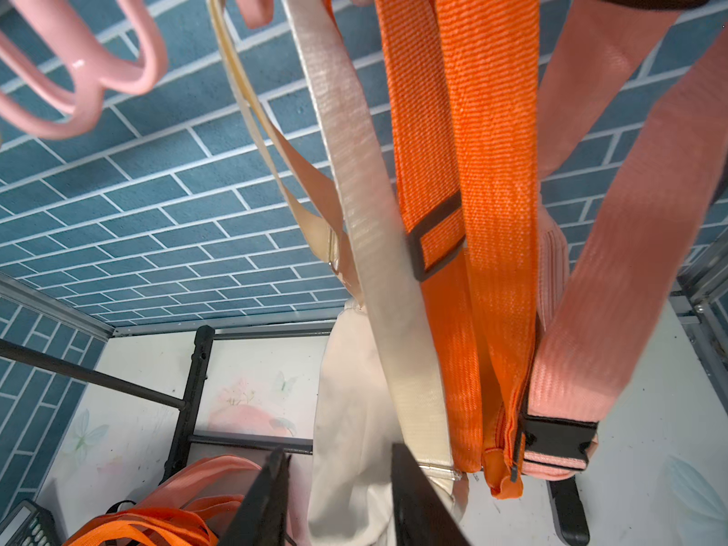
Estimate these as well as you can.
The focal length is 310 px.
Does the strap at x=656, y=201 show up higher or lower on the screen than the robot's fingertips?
In the frame, the strap at x=656, y=201 appears higher than the robot's fingertips.

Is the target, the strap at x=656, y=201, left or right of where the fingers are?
I'm going with right.

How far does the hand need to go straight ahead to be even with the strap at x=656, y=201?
4.2 centimeters ahead.

